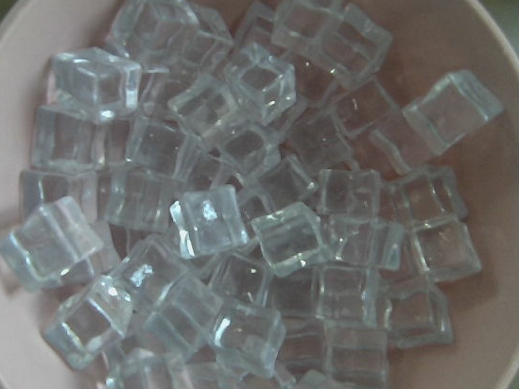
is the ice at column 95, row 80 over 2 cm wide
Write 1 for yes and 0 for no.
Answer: 1
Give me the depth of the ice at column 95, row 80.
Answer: Roughly 15.7 cm.
